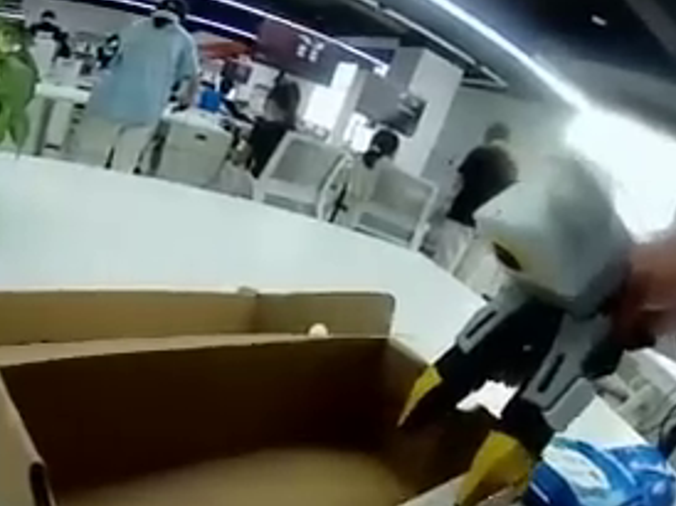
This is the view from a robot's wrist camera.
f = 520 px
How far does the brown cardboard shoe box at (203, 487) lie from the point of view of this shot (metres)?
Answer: 0.28 metres
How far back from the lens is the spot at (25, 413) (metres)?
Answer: 0.20 metres
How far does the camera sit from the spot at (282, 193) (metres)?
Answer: 2.79 metres
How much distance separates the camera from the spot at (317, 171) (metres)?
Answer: 2.83 metres
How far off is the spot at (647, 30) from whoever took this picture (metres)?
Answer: 3.10 metres
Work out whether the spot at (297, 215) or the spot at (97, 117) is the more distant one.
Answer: the spot at (97, 117)
